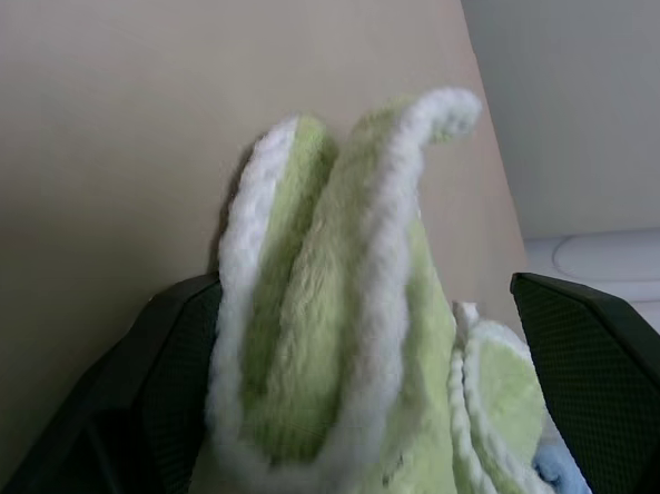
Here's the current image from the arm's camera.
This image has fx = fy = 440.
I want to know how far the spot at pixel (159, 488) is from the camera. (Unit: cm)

6.3 centimetres.

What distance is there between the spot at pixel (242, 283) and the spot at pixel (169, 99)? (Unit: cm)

4.3 centimetres.

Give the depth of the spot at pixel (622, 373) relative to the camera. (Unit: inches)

2.6 inches.

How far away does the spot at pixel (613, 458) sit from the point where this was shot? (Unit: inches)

2.7 inches.

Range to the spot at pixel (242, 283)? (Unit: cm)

8.6 centimetres.

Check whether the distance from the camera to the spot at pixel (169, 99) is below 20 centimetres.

Yes.

